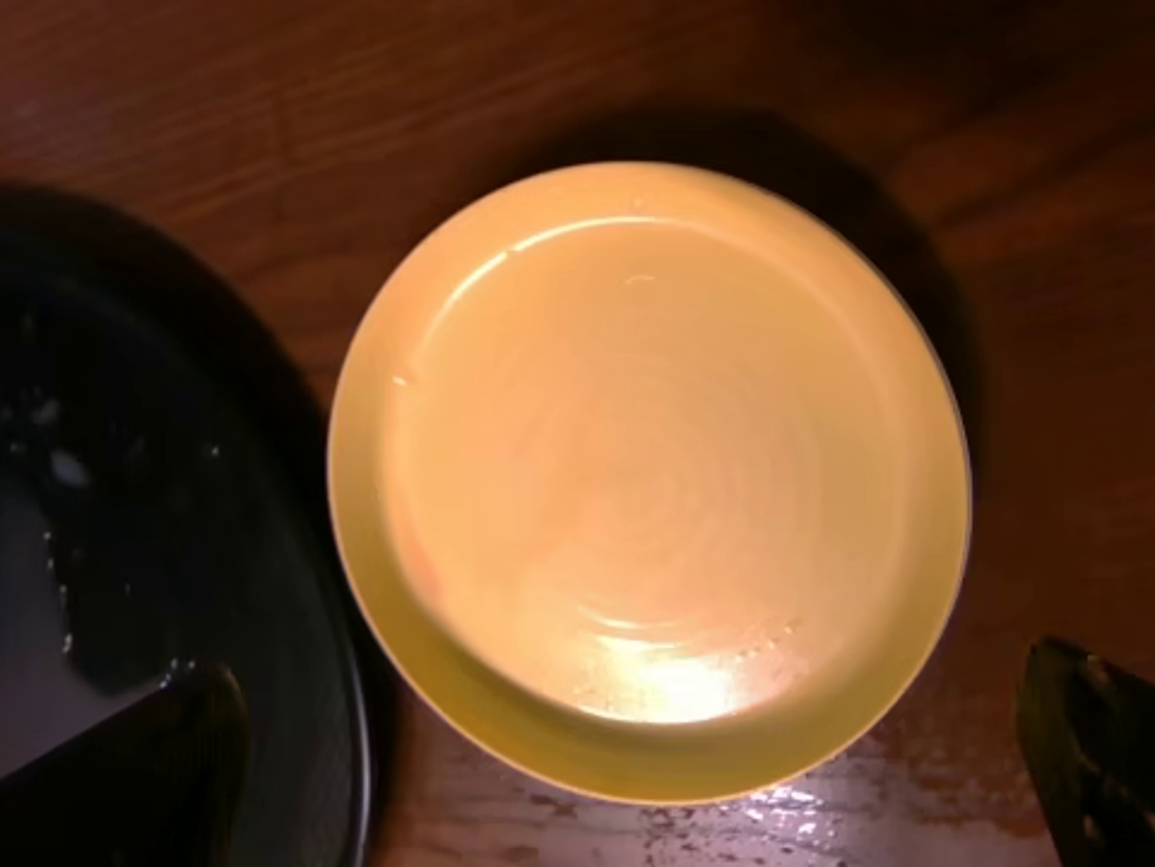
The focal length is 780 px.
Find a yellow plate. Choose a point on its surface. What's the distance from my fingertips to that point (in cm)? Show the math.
Where the fingertips would meet: at (607, 717), depth ≈ 9.5 cm
Yellow plate: at (650, 466), depth ≈ 23.8 cm
Ahead = object depth - fingertip depth = 23.8 - 9.5 = 14.3 cm
Right of the fingertips ≈ 1.3 cm
Down from the fingertips ≈ -2.4 cm
Distance = √(ahead² + right² + down²) = √(14.3² + 1.3² + (-2.4)²) = 14.6 cm
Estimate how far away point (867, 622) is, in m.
0.224
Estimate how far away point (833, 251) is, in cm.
19.7
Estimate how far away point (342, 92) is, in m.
0.257
